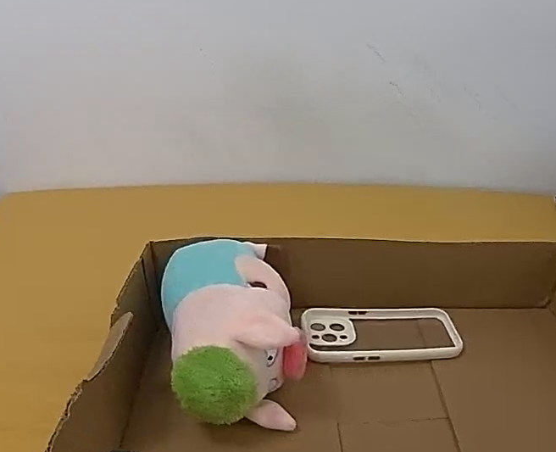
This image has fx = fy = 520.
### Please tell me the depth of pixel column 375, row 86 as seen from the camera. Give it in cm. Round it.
About 87 cm.

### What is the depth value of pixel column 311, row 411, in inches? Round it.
15 in or so.

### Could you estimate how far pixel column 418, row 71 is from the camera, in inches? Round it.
Approximately 34 in.

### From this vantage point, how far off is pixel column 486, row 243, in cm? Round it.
Its depth is about 50 cm.

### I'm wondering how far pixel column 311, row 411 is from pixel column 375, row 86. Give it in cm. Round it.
It's about 64 cm.

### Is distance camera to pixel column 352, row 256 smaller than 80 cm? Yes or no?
yes

